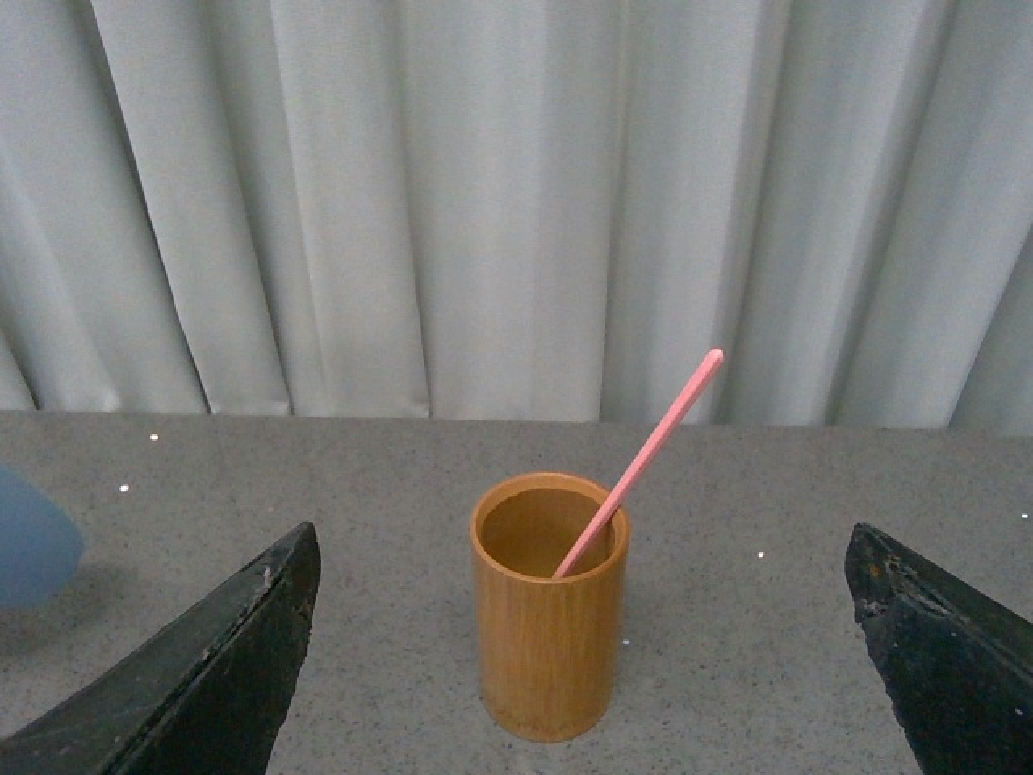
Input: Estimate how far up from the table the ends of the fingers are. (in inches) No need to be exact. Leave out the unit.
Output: 11
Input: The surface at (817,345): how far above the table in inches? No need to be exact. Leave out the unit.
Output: 3
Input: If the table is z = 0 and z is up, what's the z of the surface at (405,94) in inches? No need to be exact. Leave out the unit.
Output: 12
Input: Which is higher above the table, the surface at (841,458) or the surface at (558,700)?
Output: surface at (558,700)
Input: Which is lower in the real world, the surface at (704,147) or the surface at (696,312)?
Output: surface at (696,312)
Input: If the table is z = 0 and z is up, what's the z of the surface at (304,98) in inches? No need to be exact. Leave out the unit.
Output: 12
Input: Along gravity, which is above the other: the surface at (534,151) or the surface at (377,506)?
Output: surface at (534,151)
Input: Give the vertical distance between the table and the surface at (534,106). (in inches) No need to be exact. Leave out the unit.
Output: 11
